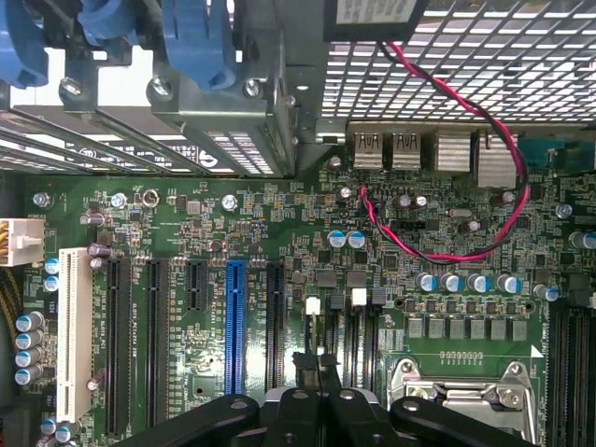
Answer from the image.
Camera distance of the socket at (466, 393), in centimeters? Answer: 18.1 cm
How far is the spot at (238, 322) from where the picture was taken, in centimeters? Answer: 18.3 cm
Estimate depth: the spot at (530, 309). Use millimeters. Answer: 186 mm
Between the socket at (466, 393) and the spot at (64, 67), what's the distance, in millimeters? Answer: 207 mm
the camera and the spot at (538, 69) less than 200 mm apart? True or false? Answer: true
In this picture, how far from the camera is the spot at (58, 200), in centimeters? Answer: 19.3 cm
